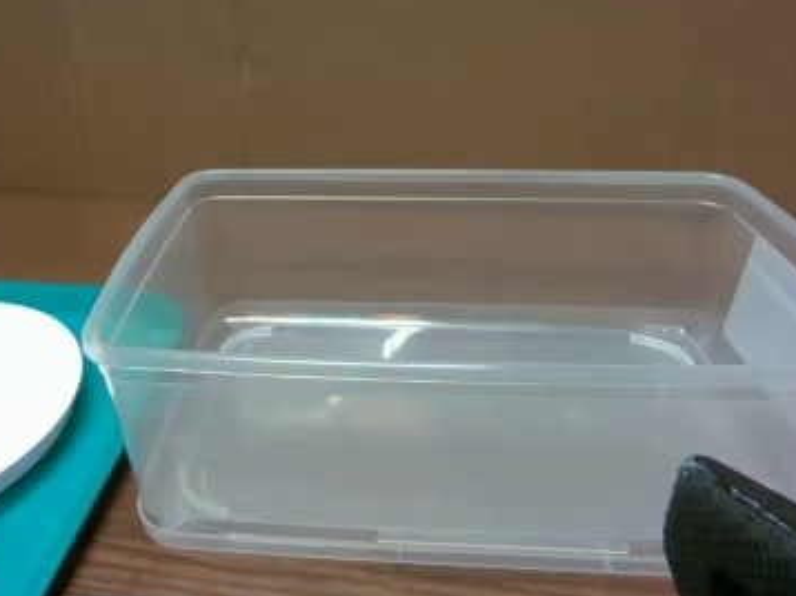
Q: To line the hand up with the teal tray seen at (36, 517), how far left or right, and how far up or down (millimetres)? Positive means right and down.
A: -129, 183
